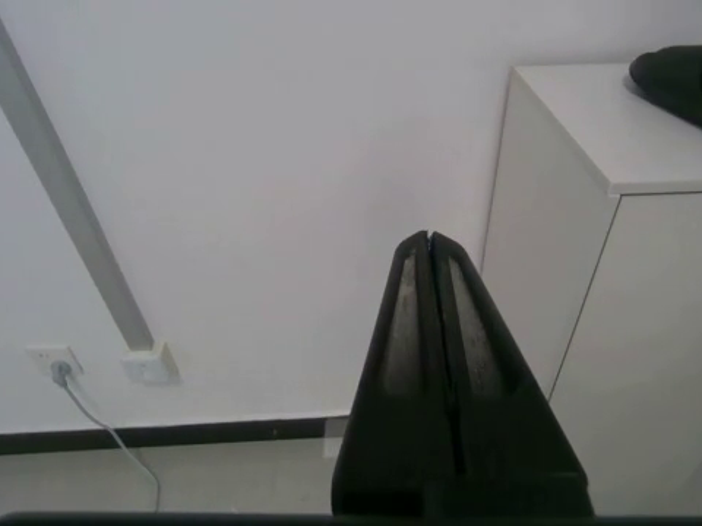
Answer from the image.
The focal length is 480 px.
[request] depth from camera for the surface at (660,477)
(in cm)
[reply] ~55.3 centimeters
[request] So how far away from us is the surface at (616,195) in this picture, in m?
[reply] ~0.288 meters
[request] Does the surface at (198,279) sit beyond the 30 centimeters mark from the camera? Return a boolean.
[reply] true
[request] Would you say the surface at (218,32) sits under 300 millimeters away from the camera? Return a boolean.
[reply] false
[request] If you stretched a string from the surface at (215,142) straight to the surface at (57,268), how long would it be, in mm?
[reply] ~294 millimeters
